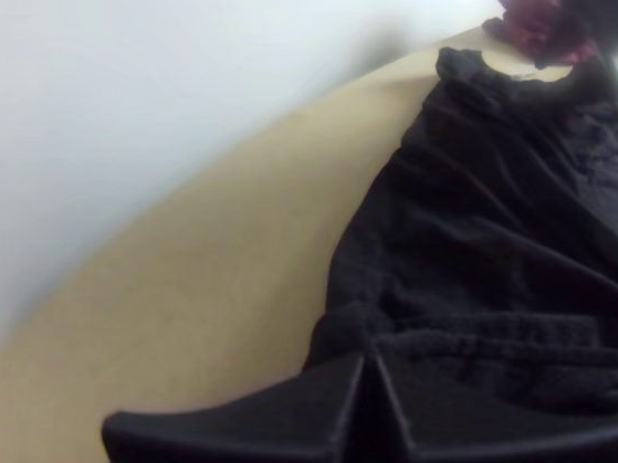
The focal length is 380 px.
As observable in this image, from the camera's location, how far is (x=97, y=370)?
254 mm

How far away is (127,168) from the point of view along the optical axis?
1.509 ft

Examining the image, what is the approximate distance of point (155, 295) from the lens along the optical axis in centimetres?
29.5

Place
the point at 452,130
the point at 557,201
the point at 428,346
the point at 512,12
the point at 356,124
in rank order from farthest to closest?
the point at 512,12, the point at 356,124, the point at 452,130, the point at 557,201, the point at 428,346

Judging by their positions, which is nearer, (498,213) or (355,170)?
(498,213)

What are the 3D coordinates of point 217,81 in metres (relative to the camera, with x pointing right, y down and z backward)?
(-0.133, -0.210, -0.496)

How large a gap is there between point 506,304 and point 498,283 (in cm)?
1.5

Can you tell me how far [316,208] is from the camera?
322 millimetres

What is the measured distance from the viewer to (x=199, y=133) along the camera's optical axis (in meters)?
0.52

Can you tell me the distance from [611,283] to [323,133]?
321 mm

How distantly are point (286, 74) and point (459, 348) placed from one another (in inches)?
20.14

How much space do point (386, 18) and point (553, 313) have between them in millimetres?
654

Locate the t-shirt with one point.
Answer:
[527, 221]

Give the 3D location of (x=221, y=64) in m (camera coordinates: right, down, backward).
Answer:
(-0.128, -0.232, -0.489)

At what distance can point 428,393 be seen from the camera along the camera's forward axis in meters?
0.06

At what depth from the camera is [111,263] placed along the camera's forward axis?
1.123 feet

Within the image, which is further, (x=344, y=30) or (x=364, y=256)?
(x=344, y=30)

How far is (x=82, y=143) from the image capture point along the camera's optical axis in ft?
1.32
